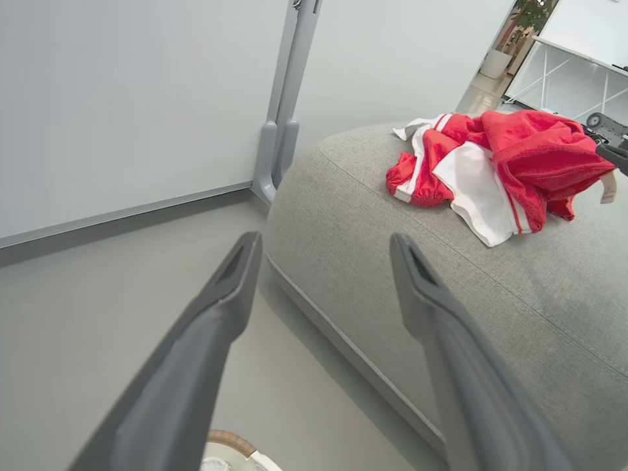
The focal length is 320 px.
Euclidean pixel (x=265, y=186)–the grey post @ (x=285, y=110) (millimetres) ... 187
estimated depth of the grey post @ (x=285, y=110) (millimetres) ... 734
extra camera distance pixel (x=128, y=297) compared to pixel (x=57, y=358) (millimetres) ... 102
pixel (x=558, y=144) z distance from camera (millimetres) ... 308
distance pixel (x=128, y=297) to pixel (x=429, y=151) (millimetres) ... 548
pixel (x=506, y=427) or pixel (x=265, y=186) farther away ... pixel (x=265, y=186)
